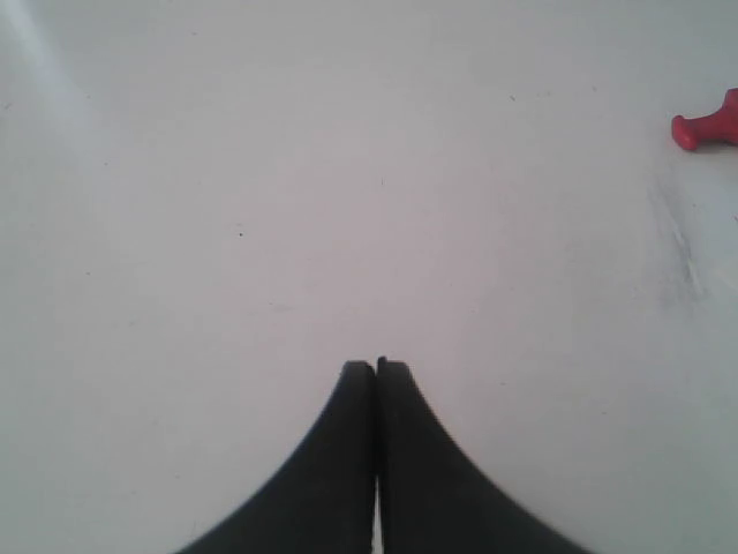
Q: What's the camera's distance to the spot at pixel (x=156, y=231)? No need to be exact.
A: 0.32 m
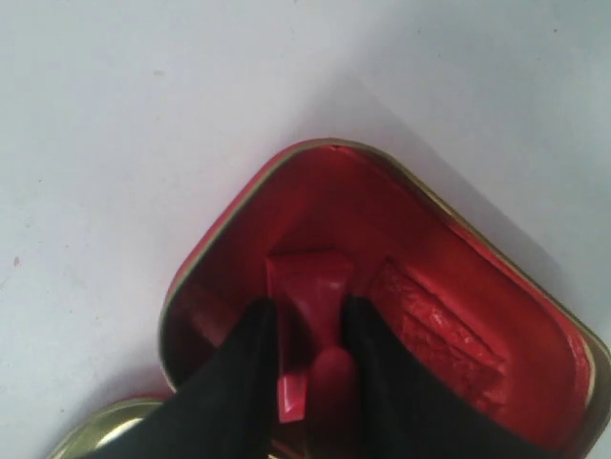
Q: What's the camera's distance to the spot at pixel (x=567, y=361)? No need to be exact.
A: 0.15 m
